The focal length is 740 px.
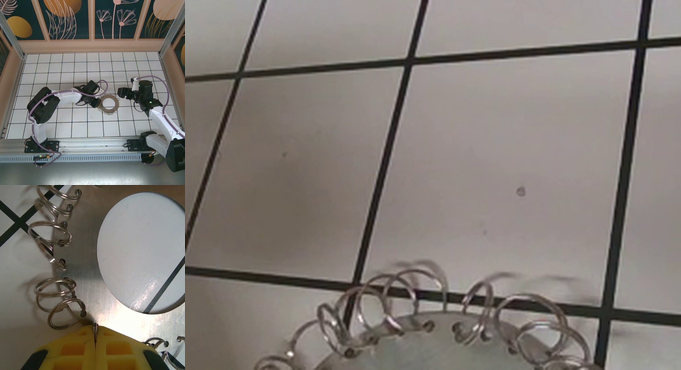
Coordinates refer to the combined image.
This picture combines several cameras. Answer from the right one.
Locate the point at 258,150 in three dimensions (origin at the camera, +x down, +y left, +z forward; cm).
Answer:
(-1.6, 8.0, 34.0)

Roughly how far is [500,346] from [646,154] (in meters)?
0.082

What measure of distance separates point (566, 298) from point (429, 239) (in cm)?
6.0

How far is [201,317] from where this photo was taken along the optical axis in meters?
0.317

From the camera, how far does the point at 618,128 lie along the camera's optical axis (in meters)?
0.257

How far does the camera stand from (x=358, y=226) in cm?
29.5

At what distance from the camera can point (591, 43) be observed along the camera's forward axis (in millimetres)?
276

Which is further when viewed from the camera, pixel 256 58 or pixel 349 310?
pixel 256 58

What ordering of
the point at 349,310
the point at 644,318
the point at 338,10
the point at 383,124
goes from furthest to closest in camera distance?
the point at 338,10
the point at 383,124
the point at 349,310
the point at 644,318

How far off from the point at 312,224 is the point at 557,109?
112 mm

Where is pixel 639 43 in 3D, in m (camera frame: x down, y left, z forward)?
(-0.052, -0.075, 0.266)

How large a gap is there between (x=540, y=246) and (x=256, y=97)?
17.0 cm

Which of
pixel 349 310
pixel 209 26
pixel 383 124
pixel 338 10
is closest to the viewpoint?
pixel 349 310

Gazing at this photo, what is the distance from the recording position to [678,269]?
228 mm

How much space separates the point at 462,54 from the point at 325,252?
99 mm

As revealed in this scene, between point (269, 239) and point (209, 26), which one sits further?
point (209, 26)

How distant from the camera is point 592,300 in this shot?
238mm

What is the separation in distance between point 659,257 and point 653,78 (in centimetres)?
6.7

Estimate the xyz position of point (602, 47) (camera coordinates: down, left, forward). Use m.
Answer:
(-0.052, -0.063, 0.273)

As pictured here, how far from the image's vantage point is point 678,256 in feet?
0.755

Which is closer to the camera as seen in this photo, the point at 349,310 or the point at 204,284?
the point at 349,310

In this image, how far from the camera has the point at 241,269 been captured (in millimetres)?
316

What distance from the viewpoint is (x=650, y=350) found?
223 millimetres
